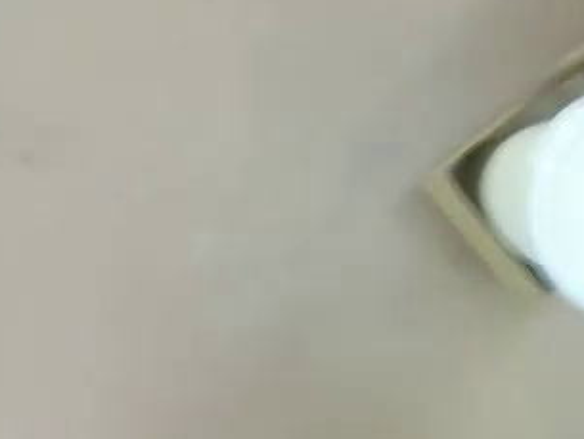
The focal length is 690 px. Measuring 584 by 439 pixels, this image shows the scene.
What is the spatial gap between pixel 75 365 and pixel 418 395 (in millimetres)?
218

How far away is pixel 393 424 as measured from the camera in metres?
0.410

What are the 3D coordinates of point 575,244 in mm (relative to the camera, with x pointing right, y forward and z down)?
(99, 230, 7)

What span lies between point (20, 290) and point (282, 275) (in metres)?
0.172

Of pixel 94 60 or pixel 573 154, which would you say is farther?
pixel 94 60

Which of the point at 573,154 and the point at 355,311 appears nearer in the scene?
the point at 573,154

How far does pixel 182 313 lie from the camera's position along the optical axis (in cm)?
42.0

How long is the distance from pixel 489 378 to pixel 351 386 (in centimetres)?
8.6

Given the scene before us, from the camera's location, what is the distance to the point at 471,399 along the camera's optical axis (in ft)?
1.340

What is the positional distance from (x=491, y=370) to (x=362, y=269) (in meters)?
0.102

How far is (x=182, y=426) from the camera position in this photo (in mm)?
418

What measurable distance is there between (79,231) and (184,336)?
0.094 metres

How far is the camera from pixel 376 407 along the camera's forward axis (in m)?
0.411

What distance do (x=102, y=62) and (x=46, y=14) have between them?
55 mm

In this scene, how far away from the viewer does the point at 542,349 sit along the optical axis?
0.407 meters

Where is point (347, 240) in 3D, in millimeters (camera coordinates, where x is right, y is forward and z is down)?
(33, 415, 12)

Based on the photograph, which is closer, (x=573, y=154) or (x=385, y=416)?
(x=573, y=154)

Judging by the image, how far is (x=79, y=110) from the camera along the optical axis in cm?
42.6

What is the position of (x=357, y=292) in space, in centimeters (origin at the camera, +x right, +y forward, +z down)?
(3.9, 41.4, 4.3)

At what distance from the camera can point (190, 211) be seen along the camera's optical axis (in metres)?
0.422

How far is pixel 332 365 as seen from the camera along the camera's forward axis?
0.414 meters
